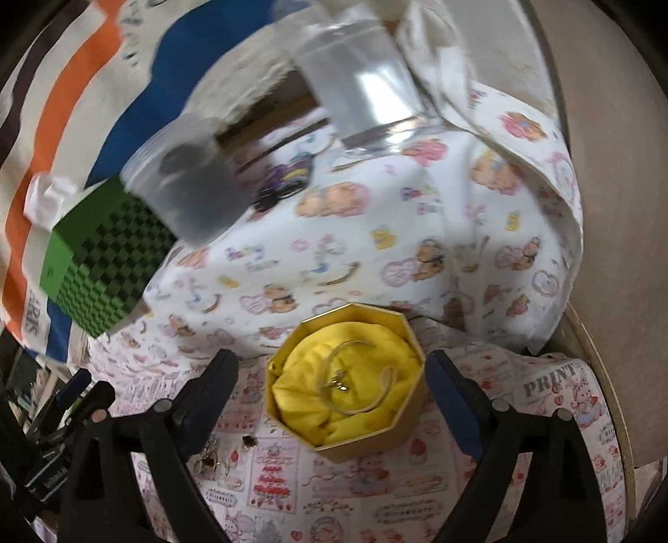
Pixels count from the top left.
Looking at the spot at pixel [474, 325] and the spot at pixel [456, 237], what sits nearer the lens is the spot at pixel [456, 237].
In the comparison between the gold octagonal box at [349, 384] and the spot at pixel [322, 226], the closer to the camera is the spot at pixel [322, 226].
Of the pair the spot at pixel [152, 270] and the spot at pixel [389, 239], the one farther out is the spot at pixel [152, 270].
